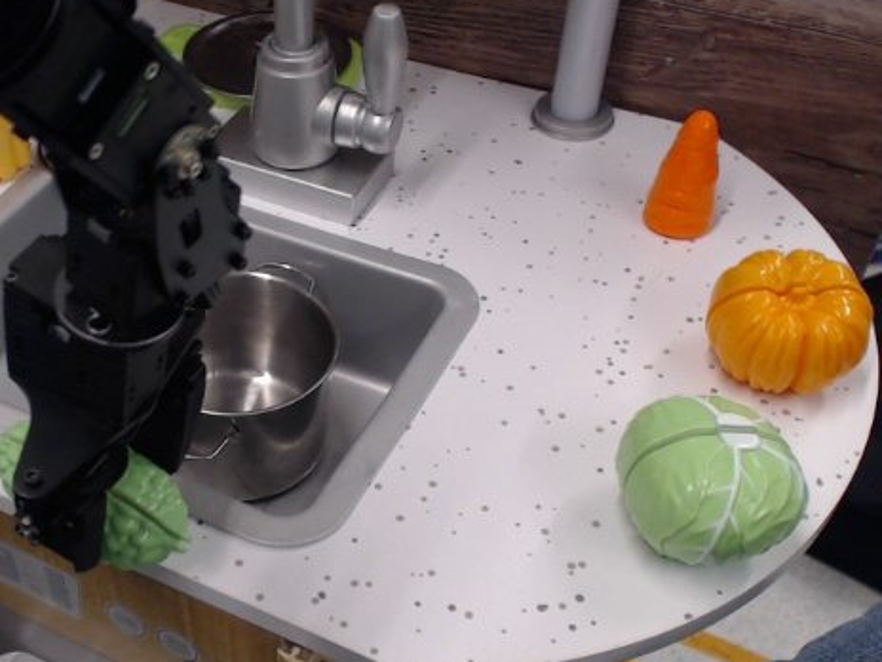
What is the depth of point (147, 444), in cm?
44.7
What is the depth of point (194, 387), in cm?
41.4
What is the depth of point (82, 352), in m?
0.36
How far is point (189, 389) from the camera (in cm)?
41.3
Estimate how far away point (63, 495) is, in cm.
37.2
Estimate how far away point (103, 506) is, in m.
0.38
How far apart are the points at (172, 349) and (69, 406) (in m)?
0.04
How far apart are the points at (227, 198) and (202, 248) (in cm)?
2.0
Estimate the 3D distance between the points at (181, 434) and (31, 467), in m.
0.08
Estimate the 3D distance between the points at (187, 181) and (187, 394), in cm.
12.5
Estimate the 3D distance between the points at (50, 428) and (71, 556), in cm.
6.1
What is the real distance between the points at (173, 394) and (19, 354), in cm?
6.4
